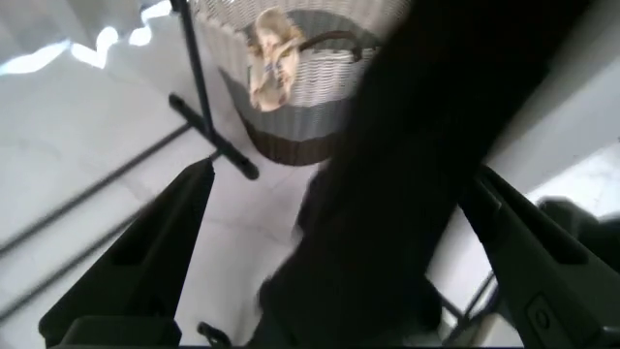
| nearest to cam (the point at <195, 68>|the point at <64, 104>) | the point at <195, 68> |
| the point at <192, 94> depth estimate | 107.8 centimetres |
| closer to camera (the point at <173, 27> vs the point at <563, 109>) | the point at <563, 109> |
